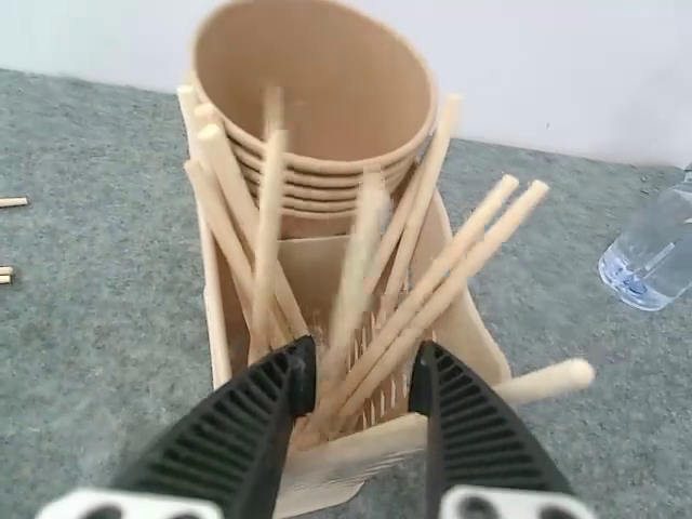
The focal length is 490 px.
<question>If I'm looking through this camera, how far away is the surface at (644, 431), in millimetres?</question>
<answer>311 millimetres</answer>
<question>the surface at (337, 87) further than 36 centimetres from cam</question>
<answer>no</answer>
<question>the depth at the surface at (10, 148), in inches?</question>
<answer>13.0 inches</answer>
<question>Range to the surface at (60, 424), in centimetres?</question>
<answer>24.0 centimetres</answer>
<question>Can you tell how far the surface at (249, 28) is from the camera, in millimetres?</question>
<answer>169 millimetres</answer>
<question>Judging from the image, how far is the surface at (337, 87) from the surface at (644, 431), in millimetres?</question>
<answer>287 millimetres</answer>
